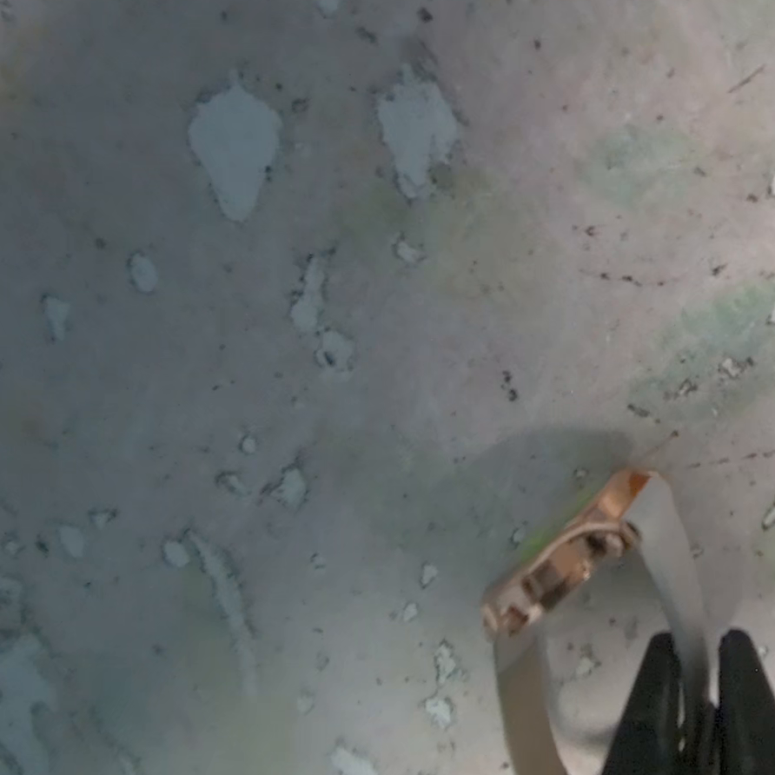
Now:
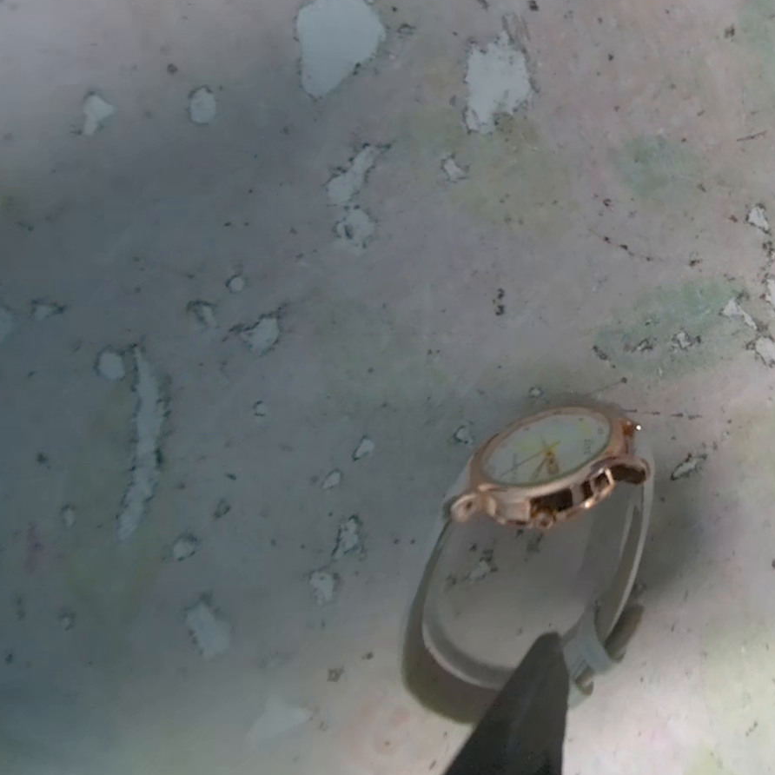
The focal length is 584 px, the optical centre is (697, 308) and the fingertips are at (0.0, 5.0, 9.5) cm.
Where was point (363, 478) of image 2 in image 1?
[438, 603]
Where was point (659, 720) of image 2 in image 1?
out of view
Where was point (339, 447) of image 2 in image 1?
[404, 579]
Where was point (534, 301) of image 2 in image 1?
[546, 373]
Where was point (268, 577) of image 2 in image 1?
[387, 713]
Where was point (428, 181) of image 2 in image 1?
[387, 274]
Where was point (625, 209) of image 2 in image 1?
[615, 232]
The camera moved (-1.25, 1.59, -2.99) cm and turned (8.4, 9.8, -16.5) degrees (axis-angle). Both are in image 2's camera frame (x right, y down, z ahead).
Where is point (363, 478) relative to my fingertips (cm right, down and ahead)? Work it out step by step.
In image 1: (438, 603)
Lens distortion: small
Without the rotation = (438, 603) rotated by (-8.4, -9.8, 16.5) degrees = (171, 639)
Parallax in x = 171 − 363 = -192 px
Pixels from centre = 171 − 697 = -526 px
Depth = (focal length × move right − pixels from centre × move ahead) ÷ parallax = (584 × (-1.25) − (-526) × (-2.99)) ÷ (-192) = (-730 − 1572.74) ÷ (-192) = -2302.74 ÷ (-192) = 12.0 cm
Right of the camera ≈ -6.9 cm
Down from the camera ≈ 3.2 cm
Offset = (right, down, depth) − fingertips = (-6.9, 3.2, 12.0) − (0.0, 5.0, 9.5) = (-6.9, -1.8, 2.5) cm
If I closed now, would that point be between the fingertips? no
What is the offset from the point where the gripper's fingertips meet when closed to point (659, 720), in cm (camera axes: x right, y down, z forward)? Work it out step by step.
In image 1: out of view, so can't triangulate
Depth by eye ≈ 13.0 cm
Right of the camera ≈ -0.8 cm
Down from the camera ≈ 8.5 cm
Offset = (right, down, depth) − fingertips = (-0.8, 8.5, 13.0) − (0.0, 5.0, 9.5) = (-0.8, 3.5, 3.5) cm
If I closed now, would that point be between the fingertips? no
